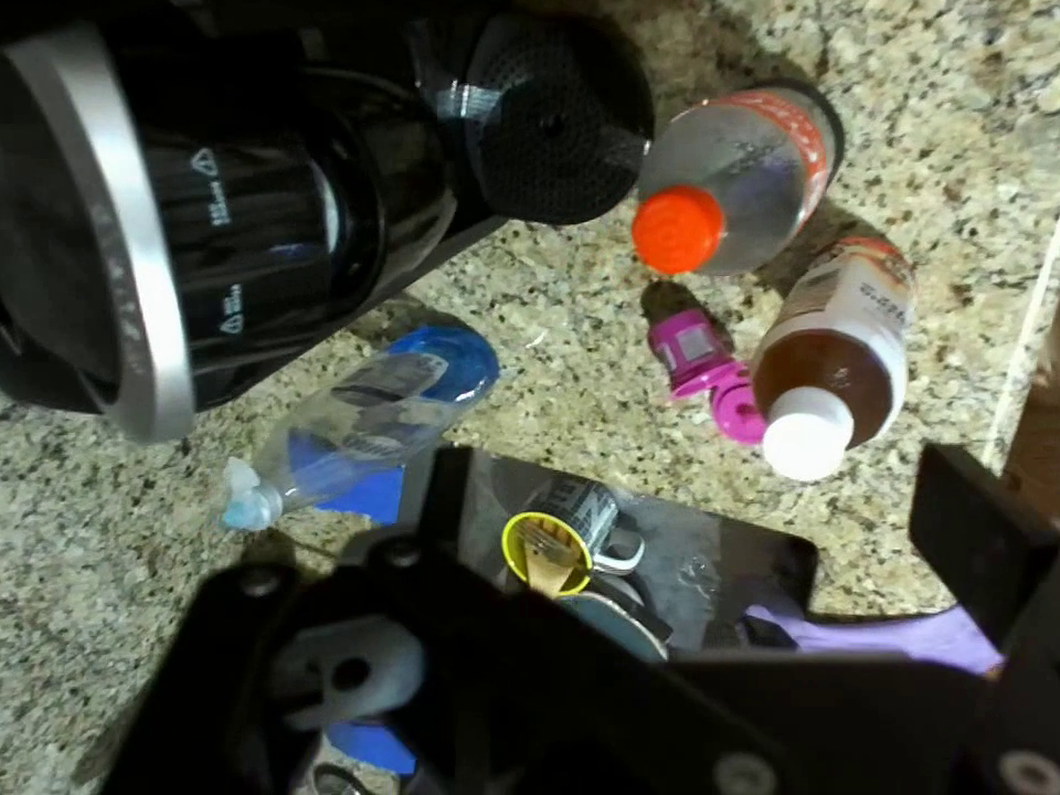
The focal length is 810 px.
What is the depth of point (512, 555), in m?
0.811
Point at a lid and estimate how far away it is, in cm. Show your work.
Location: (678, 224)
Edges: (637, 250), (721, 208)
Apparent size = sqrt((721 - 637)^2 + (250 - 208)^2) = 94 px
True size ≈ 3.3 cm
Depth = focal length * true size / apparent size = 810 * 3.3 / 94 = 28.4 cm
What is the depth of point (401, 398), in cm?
53.4
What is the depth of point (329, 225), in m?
0.266
